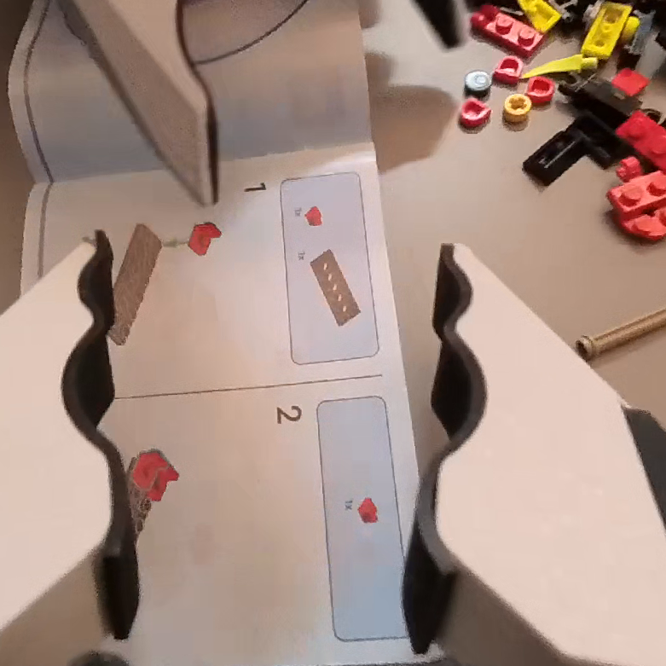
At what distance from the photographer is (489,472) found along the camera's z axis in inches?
3.24

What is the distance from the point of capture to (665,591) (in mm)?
71

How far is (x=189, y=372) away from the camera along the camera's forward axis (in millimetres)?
180

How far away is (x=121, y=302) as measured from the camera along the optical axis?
18.8 centimetres

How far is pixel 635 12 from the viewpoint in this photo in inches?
8.31

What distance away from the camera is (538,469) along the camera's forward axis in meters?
0.083

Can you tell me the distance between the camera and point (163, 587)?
0.161 metres

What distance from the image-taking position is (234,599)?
0.160 metres
